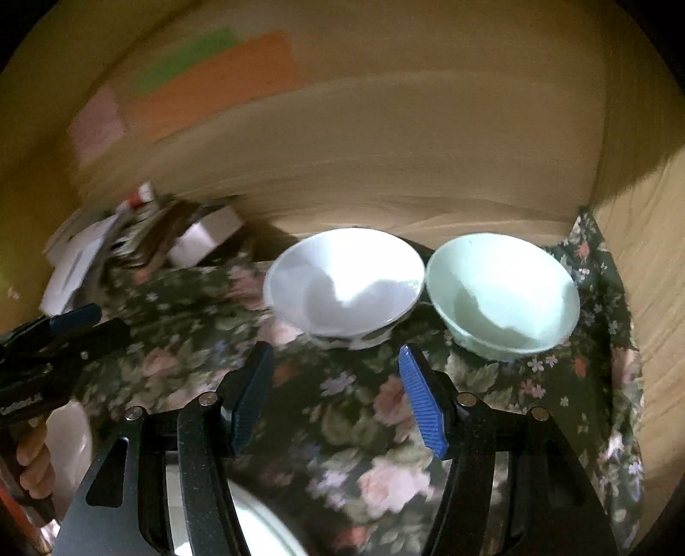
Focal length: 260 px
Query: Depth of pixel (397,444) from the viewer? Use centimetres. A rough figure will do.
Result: 16
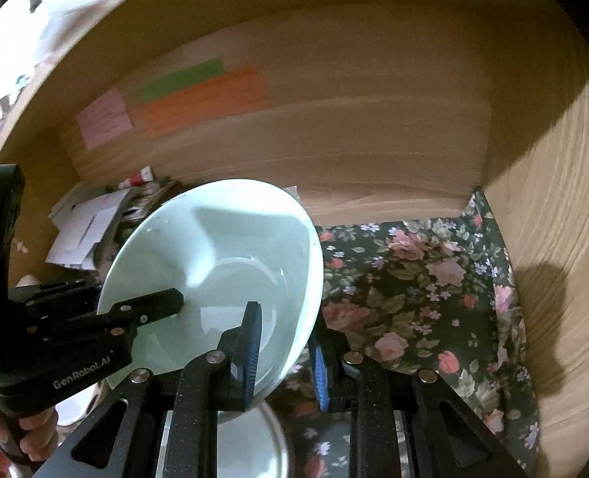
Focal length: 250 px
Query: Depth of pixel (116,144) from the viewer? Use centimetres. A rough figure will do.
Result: 34
